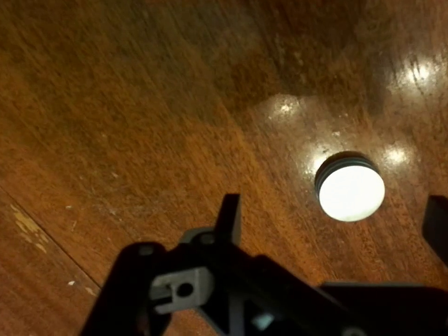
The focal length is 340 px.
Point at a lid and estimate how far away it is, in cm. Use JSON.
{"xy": [351, 194], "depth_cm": 21.6}
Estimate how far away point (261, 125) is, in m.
0.207
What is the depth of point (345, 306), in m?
0.079
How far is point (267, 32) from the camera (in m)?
0.183
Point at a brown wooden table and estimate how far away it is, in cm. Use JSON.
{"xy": [151, 139], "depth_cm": 21.1}
